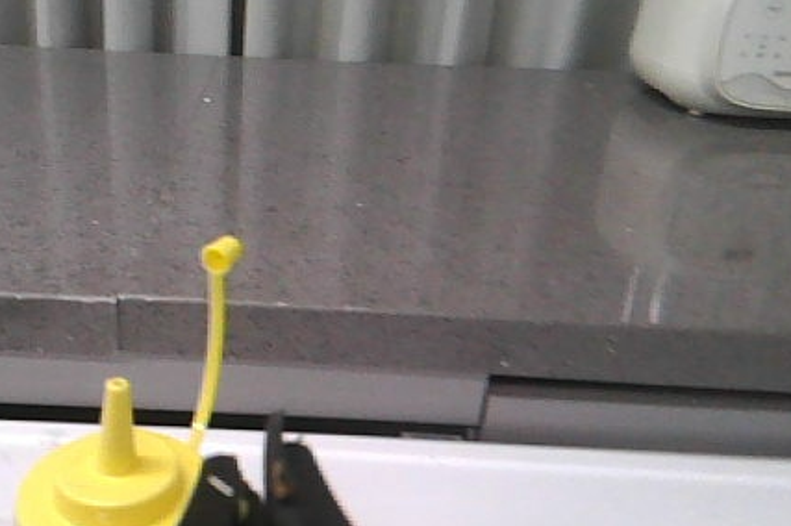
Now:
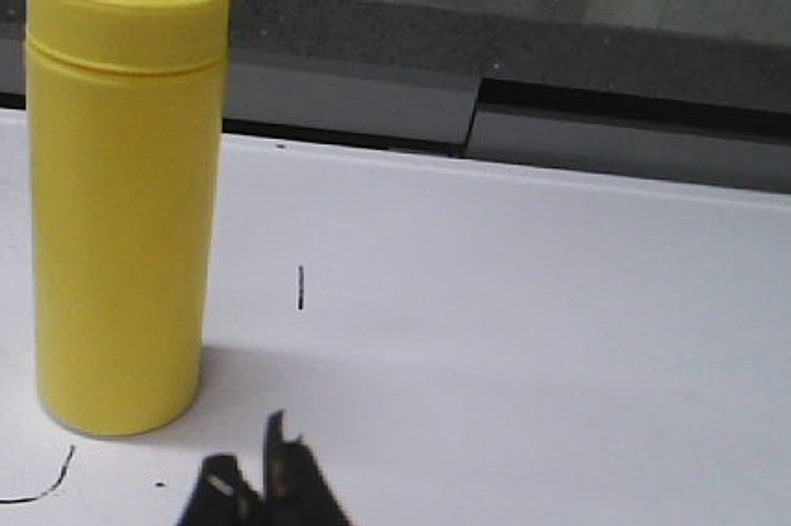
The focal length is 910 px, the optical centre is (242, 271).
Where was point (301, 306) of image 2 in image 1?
out of view
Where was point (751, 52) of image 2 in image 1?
[764, 342]
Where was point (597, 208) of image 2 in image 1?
[624, 506]
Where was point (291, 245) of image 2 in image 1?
out of view
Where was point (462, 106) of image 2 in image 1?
[472, 392]
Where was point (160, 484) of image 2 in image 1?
out of view
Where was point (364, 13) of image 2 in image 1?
[365, 323]
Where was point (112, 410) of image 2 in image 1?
out of view
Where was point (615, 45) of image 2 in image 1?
[623, 341]
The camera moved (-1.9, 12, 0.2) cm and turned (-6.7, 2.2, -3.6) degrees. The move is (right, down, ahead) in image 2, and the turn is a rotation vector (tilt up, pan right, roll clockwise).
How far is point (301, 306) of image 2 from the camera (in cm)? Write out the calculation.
Match in image 1: out of view, so can't triangulate
Estimated depth ≈ 42.6 cm
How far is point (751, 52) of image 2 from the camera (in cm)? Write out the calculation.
Match in image 1: (764, 342)
Lens distortion: small
Without the rotation = (764, 342) rotated by (6.7, -2.2, 3.6) degrees = (714, 266)
Parallax in y = 266 − 52 = 214 px
Pixels from centre = 266 − 271 = -5 px
Depth = (focal length × move down − pixels from centre × move ahead) / parallax = (910 × 12 − (-5) × 0.2) / 214 = (10920 − (-1)) / 214 = 10921 / 214 = 51.0 cm
